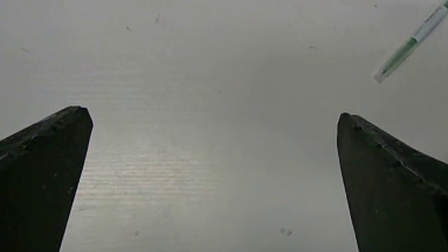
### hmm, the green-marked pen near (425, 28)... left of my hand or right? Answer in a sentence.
To center on the green-marked pen near (425, 28), the arm must translate right.

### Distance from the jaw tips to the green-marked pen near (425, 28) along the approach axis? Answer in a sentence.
Ignoring sideways offset, the green-marked pen near (425, 28) is ahead of the fingertips along the approach axis by 22.2 centimeters.

